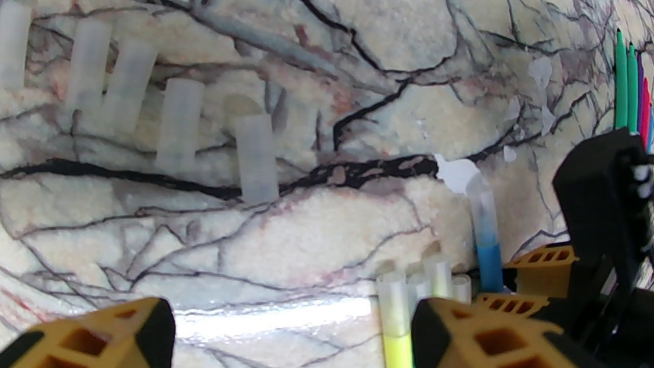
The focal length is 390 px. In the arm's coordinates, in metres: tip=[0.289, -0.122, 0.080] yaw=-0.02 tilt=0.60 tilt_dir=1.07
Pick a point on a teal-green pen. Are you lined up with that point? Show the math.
Teal-green pen: pixel (619, 79)
Spot straight below the gripper: (223, 242)
Offset right in the picture ~ 0.402 m
Offset up in the picture ~ 0.106 m
Picture right, in the arm's axes = (cos(yaw), sin(yaw)) = (cos(-0.02), sin(-0.02)) = (1.000, -0.020)
Picture up, in the arm's axes = (-sin(yaw), cos(yaw)) = (0.020, 1.000)
Move = offset right * picture right + offset up * picture up = 0.402 * (1.000, -0.020) + 0.106 * (0.020, 1.000) = (0.404, 0.098) m
New position = tip + move = (0.289, -0.122) + (0.404, 0.098) = (0.693, -0.024) m
Length of the move = sqrt(0.404**2 + 0.098**2) = 0.416 m
Lined up (within 0.02 m)? 0.416 >= 0.02, so no
